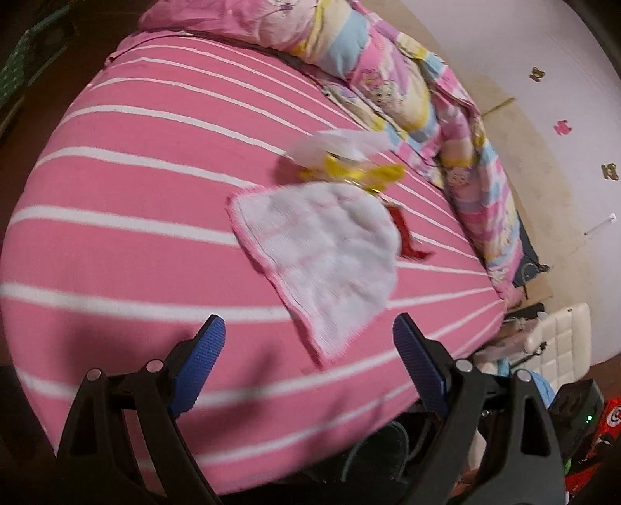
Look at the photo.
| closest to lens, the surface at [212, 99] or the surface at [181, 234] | The surface at [181, 234]. |
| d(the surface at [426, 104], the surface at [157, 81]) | 63.5 cm. |
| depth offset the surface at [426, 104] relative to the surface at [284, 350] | 31.5 cm. |
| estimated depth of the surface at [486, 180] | 57.6 cm. |
